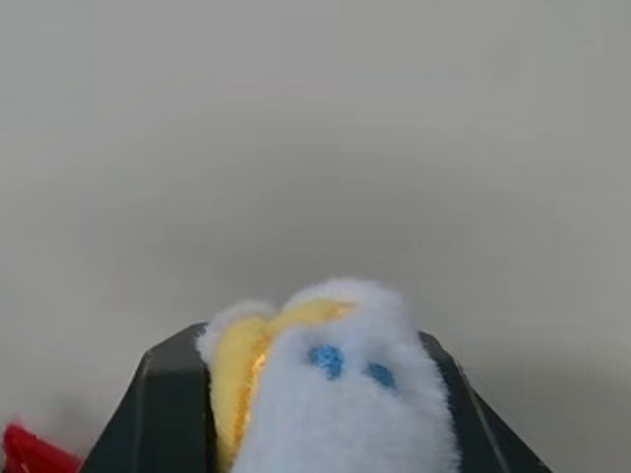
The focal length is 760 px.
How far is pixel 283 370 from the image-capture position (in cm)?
6.7

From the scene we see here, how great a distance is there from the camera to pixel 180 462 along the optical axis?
0.215 feet

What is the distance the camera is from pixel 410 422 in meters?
0.067

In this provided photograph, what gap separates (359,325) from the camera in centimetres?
7.4

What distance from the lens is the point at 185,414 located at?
0.229 feet

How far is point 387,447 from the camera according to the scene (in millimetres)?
64

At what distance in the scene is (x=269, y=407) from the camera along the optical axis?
2.53 inches

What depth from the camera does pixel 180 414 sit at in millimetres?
70

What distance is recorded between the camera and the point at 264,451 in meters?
0.062
